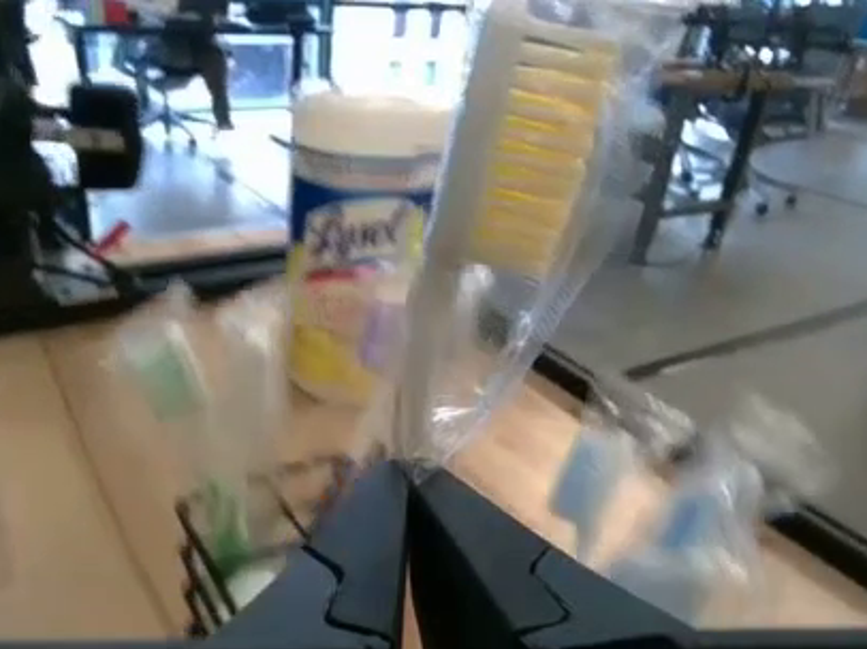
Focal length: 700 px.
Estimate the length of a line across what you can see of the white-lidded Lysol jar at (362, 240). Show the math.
Actual size ≈ 20.4 cm
Edges: (352, 401), (372, 96)
Size in the image = √((372 - 352)² + (401 - 96)²) = 306 px
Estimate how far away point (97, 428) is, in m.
0.466
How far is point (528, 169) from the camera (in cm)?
9.6
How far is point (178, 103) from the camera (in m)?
3.658
